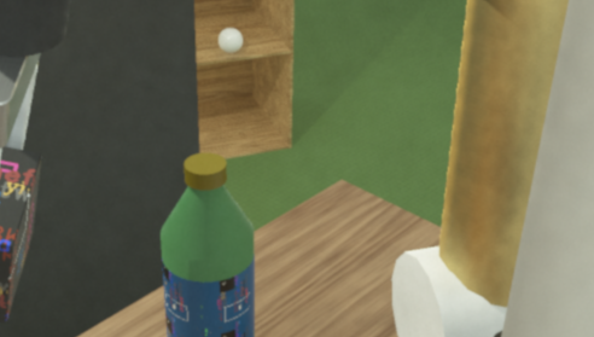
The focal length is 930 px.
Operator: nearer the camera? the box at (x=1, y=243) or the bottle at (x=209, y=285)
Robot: The box
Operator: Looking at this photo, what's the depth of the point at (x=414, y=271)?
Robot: 66.5 centimetres
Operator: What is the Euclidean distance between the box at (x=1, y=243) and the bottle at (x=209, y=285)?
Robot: 21.4 centimetres
